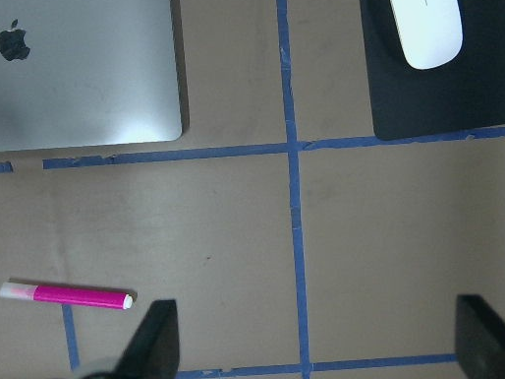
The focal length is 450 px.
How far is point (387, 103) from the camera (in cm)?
44.8
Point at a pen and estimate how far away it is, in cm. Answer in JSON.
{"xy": [65, 293], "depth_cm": 46.6}
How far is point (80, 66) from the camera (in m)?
0.44
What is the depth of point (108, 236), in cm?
46.7
